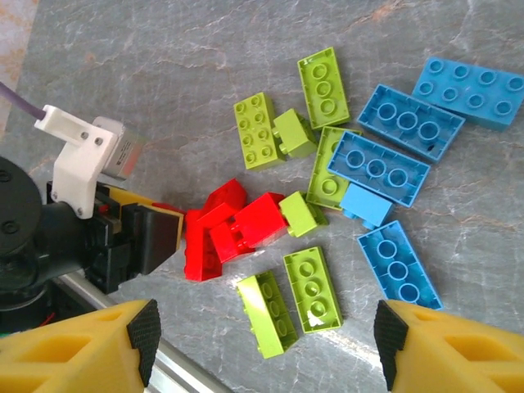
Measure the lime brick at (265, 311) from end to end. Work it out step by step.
True size ≈ 6.2 cm
Edges: (251, 276), (282, 353)
Apparent size = √((282 − 251)² + (353 − 276)²) = 83 px
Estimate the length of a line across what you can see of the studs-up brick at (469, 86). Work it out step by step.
True size ≈ 3.4 cm
Edges: (463, 115), (474, 65)
Apparent size = √((474 − 463)² + (115 − 65)²) = 51 px
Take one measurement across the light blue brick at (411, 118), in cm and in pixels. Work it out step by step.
True size ≈ 3.4 cm
Edges: (398, 145), (420, 101)
Apparent size = √((420 − 398)² + (145 − 101)²) = 49 px
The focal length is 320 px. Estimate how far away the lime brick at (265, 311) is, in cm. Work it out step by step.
Depth = focal length × true size / apparent size = 320 × 6.2 / 83 = 23.9 cm
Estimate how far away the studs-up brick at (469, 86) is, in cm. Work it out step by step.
Depth = focal length × true size / apparent size = 320 × 3.4 / 51 = 21.3 cm
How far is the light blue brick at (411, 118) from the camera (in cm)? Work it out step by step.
Depth = focal length × true size / apparent size = 320 × 3.4 / 49 = 22.2 cm
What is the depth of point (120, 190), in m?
0.310
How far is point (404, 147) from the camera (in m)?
0.233
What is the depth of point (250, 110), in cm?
28.9
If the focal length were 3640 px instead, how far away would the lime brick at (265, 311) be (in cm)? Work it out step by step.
Depth = focal length × true size / apparent size = 3640 × 6.2 / 83 = 271.9 cm
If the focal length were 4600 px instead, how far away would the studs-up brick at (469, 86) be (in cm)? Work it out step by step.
Depth = focal length × true size / apparent size = 4600 × 3.4 / 51 = 306.7 cm
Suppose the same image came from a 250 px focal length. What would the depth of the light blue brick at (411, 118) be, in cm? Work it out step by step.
Depth = focal length × true size / apparent size = 250 × 3.4 / 49 = 17.3 cm
